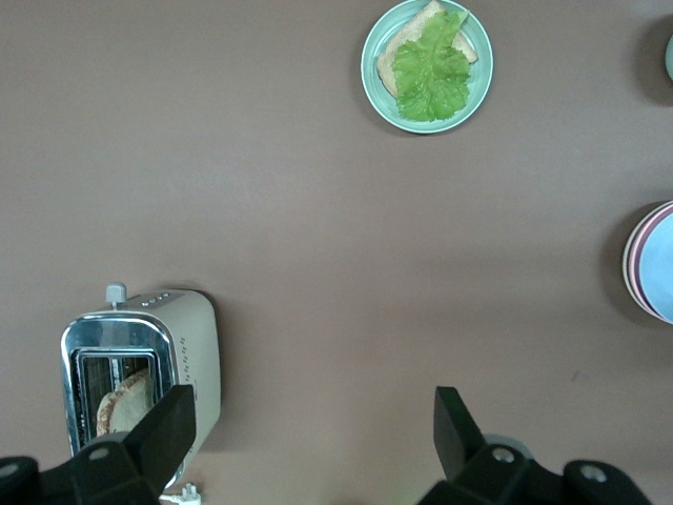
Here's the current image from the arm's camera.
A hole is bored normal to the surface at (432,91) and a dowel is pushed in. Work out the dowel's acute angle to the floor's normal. 19 deg
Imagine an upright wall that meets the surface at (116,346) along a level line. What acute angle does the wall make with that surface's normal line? 3 deg
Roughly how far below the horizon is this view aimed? 84 deg
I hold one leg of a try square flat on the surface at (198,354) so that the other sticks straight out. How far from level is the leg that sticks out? 0 deg
